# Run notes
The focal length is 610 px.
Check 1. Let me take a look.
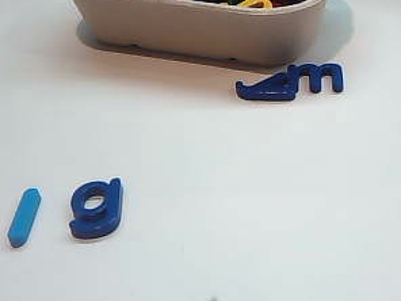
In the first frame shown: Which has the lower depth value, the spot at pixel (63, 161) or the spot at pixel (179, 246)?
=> the spot at pixel (179, 246)
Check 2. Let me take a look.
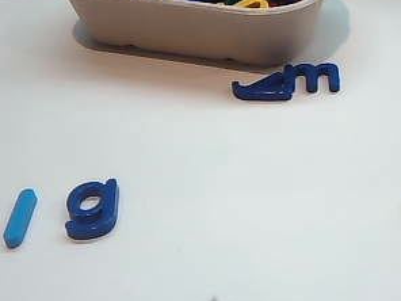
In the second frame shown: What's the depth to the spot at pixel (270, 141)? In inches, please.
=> roughly 12.9 inches
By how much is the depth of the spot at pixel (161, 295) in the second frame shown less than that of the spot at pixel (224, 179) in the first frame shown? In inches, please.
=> 1.9 inches
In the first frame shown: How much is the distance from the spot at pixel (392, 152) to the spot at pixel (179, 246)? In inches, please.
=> roughly 4.6 inches
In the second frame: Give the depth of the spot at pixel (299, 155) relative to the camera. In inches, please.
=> roughly 12.4 inches
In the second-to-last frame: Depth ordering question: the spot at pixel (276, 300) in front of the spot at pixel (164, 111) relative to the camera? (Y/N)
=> Y
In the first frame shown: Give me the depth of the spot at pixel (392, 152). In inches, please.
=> roughly 12.2 inches
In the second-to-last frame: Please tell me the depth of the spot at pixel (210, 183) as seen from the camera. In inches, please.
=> roughly 12.2 inches
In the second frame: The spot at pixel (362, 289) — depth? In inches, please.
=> roughly 9.9 inches
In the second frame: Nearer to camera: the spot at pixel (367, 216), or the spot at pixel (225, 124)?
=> the spot at pixel (367, 216)
